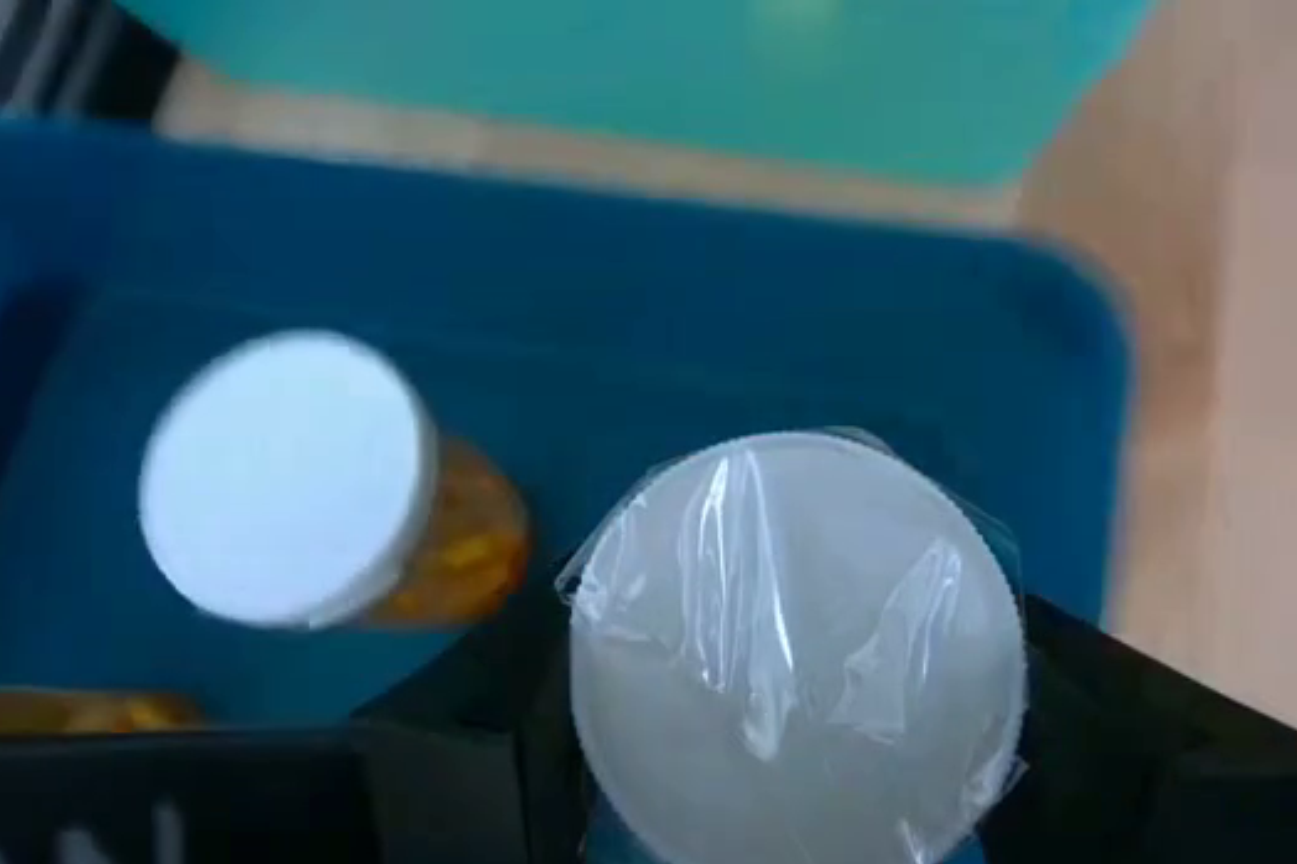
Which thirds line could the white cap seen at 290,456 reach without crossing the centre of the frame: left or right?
Left.

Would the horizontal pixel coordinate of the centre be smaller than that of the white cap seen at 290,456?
No.

